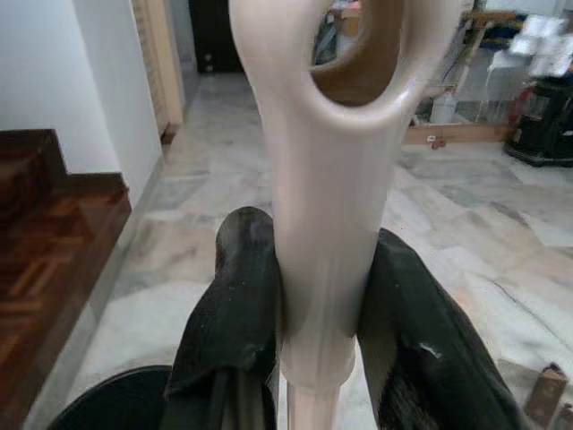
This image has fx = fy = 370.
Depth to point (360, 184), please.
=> 6.2 centimetres
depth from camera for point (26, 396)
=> 72.1 centimetres
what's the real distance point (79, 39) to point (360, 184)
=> 123.2 centimetres
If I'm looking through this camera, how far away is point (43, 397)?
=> 76.0 centimetres
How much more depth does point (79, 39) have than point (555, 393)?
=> 21.1 centimetres
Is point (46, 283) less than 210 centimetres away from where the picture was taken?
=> yes
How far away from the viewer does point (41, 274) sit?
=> 90.3 centimetres
